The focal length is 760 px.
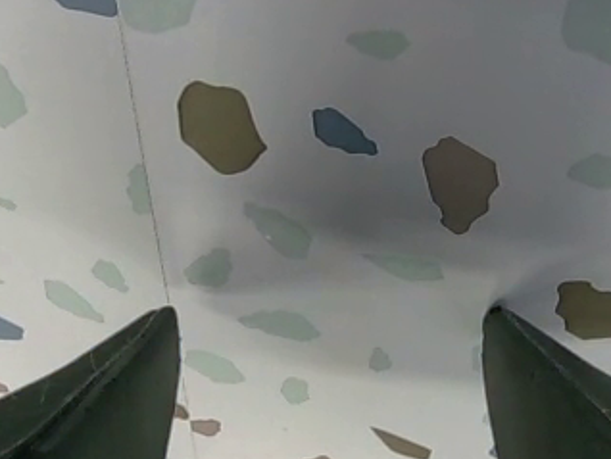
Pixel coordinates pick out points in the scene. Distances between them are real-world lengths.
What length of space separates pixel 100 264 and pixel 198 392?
4.8 cm

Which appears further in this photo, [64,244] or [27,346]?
[27,346]

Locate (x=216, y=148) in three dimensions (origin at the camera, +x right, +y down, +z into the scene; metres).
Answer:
(-0.015, -0.014, 0.130)

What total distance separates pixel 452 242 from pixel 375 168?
0.021 m

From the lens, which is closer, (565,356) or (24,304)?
(565,356)

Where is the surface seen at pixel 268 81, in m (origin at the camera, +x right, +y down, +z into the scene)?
(-0.006, -0.023, 0.117)

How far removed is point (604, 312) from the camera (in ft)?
0.457

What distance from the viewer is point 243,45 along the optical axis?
113 millimetres

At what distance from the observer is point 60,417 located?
91 mm

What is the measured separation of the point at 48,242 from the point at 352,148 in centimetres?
7.1

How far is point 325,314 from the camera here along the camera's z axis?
15.7 centimetres

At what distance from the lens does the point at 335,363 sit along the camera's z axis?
169 mm

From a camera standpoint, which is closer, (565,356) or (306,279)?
(565,356)

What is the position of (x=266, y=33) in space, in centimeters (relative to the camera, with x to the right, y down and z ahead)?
(-0.6, -2.9, 11.1)

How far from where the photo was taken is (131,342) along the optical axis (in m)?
0.122

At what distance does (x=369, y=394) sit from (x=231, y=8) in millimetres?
100

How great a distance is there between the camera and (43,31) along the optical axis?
119 mm

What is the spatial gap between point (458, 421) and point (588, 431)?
9.3cm

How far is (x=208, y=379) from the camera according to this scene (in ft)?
0.606

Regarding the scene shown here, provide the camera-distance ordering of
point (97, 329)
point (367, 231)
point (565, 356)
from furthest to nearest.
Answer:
point (97, 329) → point (367, 231) → point (565, 356)

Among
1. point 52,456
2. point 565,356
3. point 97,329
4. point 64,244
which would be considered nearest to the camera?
point 52,456

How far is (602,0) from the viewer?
9.7 centimetres
